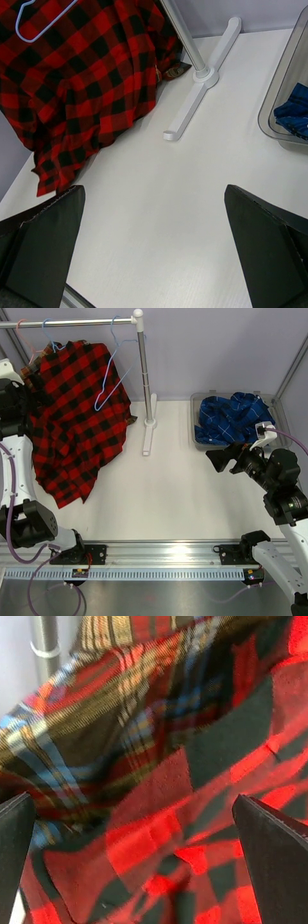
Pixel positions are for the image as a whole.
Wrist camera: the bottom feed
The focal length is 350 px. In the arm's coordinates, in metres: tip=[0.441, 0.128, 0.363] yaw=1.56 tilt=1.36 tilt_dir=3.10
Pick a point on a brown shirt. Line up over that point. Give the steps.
Brown shirt: pixel (121, 658)
Going straight down, the gripper lands at: (128, 830)
Error right in the image ≈ -0.010 m
Error up in the image ≈ 0.078 m
Image right, in the arm's axes = (cos(yaw), sin(yaw)) = (cos(1.56), sin(1.56)) = (0.011, 1.000)
Image up, in the arm's axes = (-sin(yaw), cos(yaw)) = (-1.000, 0.011)
Move = error right × image right + error up × image up = -0.010 × (0.011, 1.000) + 0.078 × (-1.000, 0.011) = (-0.078, -0.009) m
Target = tip + move = (0.441, 0.128) + (-0.078, -0.009) = (0.363, 0.119) m
Distance to move = √((-0.078)² + (-0.009)²) = 0.079 m
Already lined up (within 0.02 m)? 0.079 ≥ 0.02, so no
